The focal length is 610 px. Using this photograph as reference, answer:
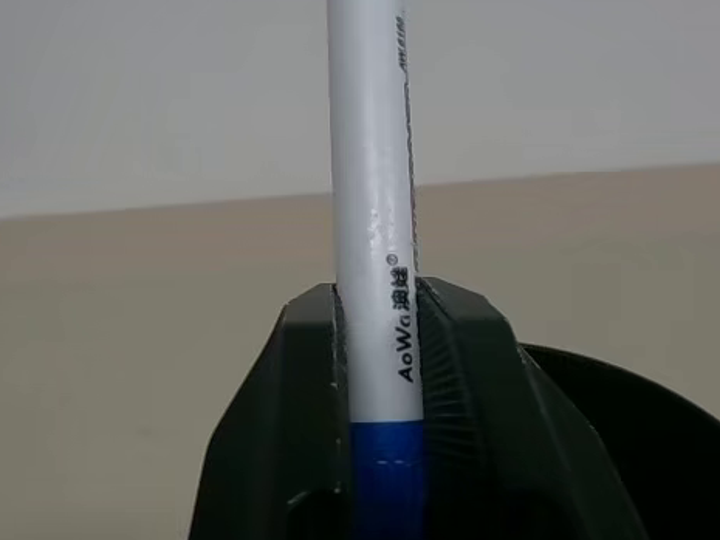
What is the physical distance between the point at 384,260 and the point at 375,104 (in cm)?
2.5

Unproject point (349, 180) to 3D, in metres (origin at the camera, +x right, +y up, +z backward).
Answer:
(-0.002, 0.014, -0.096)

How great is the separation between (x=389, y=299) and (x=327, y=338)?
0.02 metres

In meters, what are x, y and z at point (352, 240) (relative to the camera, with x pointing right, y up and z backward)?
(-0.001, 0.004, -0.094)

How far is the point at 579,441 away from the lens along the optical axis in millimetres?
63

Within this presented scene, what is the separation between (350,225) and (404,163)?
1.4 cm

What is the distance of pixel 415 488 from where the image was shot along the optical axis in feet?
0.26

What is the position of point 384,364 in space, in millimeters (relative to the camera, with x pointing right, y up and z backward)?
(3, -13, -86)

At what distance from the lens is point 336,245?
96 millimetres

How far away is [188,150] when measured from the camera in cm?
66.7

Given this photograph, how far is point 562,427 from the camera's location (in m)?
0.06

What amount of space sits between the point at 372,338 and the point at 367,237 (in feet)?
0.05

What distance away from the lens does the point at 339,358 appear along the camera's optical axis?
0.236 feet

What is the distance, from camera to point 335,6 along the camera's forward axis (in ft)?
0.33

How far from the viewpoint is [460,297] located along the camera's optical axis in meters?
0.08

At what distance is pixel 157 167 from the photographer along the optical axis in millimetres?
673
